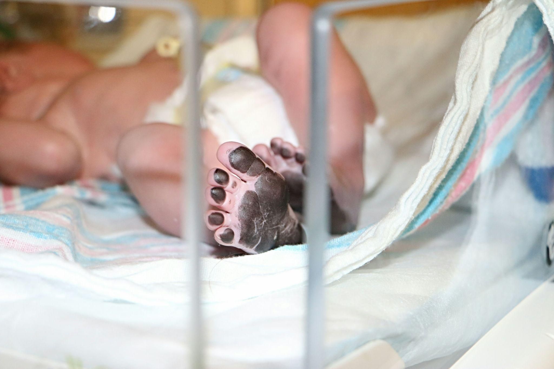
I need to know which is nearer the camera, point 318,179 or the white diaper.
Point 318,179.
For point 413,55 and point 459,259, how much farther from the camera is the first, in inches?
Roughly 8.7 in.
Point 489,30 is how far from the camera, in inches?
Roughly 12.7 in.
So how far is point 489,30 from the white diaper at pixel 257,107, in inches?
Roughly 5.4 in.
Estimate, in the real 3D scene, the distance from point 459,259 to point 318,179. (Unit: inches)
Roughly 4.5 in.
